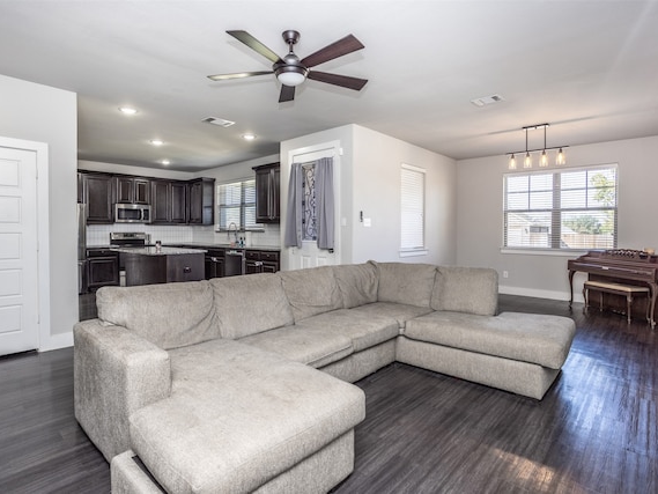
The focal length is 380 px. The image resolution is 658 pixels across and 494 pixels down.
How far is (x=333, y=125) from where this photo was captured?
17.4 ft

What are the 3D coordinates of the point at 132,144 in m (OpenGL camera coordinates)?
(-3.35, 1.75, -6.33)

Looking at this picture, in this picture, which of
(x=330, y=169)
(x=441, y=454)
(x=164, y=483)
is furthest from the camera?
(x=330, y=169)

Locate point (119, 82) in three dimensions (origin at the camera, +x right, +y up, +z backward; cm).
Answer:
(-208, 163, -369)

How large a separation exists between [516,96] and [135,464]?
457cm

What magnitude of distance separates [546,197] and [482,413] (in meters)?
5.54

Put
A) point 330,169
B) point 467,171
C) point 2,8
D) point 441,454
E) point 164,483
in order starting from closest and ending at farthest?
1. point 164,483
2. point 441,454
3. point 2,8
4. point 330,169
5. point 467,171

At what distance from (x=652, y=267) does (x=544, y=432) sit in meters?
3.86

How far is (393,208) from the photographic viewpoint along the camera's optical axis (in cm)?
598

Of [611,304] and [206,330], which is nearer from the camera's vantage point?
[206,330]

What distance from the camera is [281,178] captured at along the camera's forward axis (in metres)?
6.31

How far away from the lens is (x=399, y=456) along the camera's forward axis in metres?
2.03

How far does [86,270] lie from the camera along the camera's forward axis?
277 inches

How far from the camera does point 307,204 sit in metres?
5.86

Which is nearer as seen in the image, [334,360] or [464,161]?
[334,360]

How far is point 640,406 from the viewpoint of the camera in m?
2.65

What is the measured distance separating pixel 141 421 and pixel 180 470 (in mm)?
372

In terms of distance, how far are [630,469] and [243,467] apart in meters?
1.99

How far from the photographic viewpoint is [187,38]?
9.39ft

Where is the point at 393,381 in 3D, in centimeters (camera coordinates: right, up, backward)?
(52, -108, -303)

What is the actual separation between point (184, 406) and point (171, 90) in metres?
3.46

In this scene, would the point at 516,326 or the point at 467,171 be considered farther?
the point at 467,171

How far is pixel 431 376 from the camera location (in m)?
3.14
